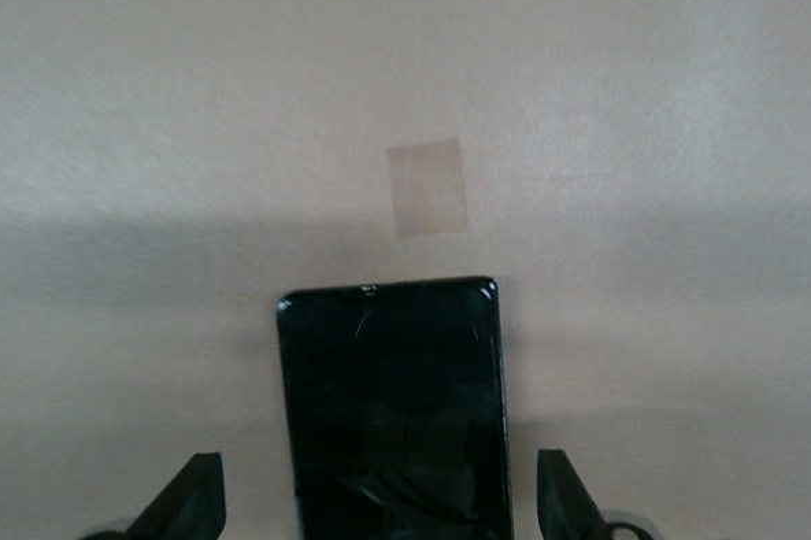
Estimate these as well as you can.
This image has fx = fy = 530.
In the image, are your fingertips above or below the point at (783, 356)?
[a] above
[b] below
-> b
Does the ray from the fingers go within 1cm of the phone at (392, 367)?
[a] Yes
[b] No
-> b
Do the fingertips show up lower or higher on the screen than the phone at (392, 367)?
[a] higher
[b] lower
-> b
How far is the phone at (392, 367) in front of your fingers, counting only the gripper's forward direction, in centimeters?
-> 1.0cm
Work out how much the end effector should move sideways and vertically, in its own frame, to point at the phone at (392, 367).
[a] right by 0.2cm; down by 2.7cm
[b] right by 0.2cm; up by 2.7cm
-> b
